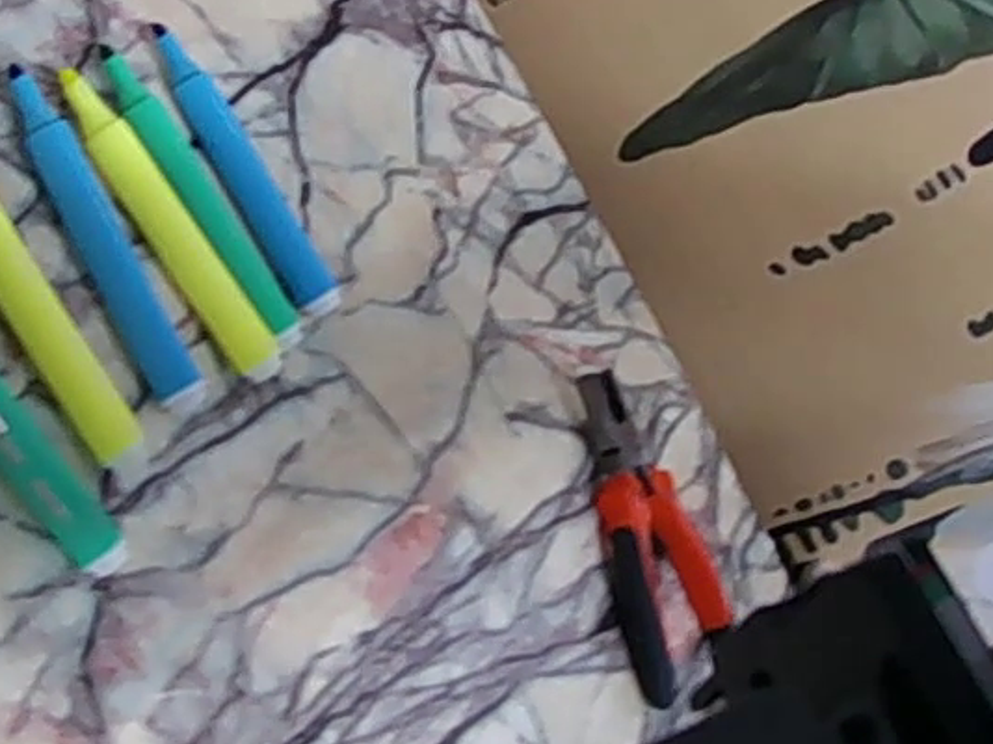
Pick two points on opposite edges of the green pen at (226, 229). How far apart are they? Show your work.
True size ~ 12.1 cm
Edges: (102, 47), (299, 336)
Size in pixels = sqrt((299 - 102)**2 + (336 - 47)**2) = 350 px
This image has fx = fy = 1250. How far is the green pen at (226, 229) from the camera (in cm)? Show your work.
Distance = focal length * true size / size in pixels = 1250 * 12.1 / 350 = 43.2 cm
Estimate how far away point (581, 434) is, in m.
0.582
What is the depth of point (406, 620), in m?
0.429
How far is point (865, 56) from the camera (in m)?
0.673
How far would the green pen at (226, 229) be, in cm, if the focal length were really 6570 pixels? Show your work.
Distance = focal length * true size / size in pixels = 6570 * 12.1 / 350 = 227.1 cm
